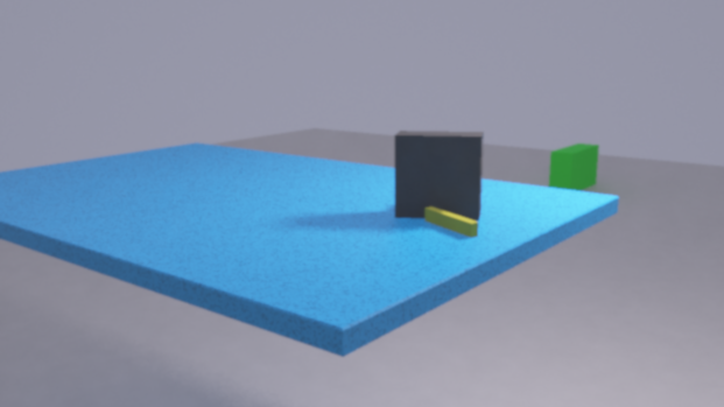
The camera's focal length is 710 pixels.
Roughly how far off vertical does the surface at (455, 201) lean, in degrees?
~0°

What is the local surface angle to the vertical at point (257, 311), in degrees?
~0°

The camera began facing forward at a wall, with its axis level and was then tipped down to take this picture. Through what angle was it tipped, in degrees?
~13°

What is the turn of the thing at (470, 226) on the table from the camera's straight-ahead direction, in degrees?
~30°

